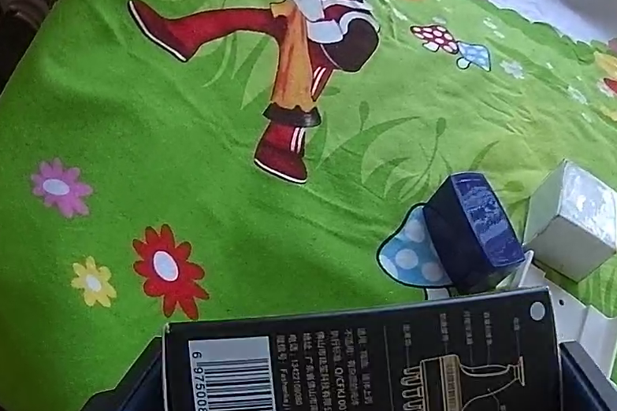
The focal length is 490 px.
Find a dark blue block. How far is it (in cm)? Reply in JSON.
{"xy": [471, 230], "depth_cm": 20.5}
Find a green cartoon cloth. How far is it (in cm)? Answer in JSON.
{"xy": [340, 20], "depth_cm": 29.6}
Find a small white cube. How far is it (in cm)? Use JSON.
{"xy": [571, 220], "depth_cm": 21.6}
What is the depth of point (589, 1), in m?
0.471
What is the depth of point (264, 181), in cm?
21.5
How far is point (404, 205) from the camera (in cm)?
23.4
